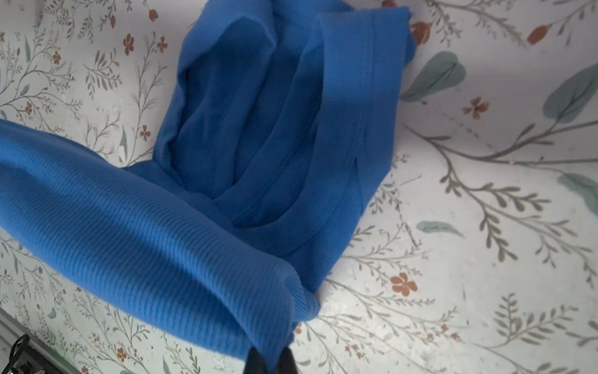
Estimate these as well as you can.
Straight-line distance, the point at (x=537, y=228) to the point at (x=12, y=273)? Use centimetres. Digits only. 63.4
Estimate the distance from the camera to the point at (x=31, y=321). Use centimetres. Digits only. 40.3
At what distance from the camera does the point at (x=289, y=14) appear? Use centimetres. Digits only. 19.7
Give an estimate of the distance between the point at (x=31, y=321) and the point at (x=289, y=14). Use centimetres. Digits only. 53.7
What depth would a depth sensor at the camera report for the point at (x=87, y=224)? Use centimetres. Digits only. 10.7
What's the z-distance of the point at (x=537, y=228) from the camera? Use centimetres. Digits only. 16.1
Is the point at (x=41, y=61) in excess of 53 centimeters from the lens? Nope
